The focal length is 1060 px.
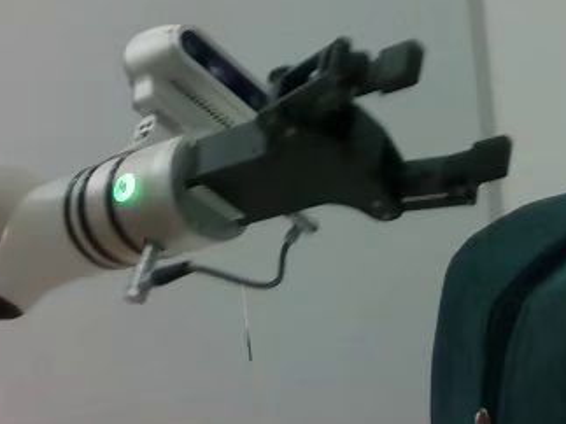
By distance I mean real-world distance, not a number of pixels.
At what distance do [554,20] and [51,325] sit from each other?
76.7 cm

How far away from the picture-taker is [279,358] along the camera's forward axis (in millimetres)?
1448

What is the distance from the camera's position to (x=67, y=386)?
1462 mm

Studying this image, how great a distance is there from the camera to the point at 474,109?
1396 mm

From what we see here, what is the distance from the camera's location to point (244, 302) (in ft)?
4.73

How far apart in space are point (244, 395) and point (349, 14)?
0.53m

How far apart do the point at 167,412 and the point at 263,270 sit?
23.3 centimetres

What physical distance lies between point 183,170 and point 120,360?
0.92 meters

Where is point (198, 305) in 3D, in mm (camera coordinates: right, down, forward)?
(-112, 126, 1444)

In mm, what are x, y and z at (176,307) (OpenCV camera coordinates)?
(-142, 128, 1446)

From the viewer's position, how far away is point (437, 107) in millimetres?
1399

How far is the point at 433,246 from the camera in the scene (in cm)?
142.1

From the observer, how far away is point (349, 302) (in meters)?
1.44

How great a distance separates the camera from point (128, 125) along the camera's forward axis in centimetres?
141.3

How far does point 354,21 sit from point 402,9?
0.06 m

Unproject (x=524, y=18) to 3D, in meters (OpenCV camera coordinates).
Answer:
(0.280, -0.225, 1.213)

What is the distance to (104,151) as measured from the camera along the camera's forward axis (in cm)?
142.2

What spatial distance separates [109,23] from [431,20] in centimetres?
41.5
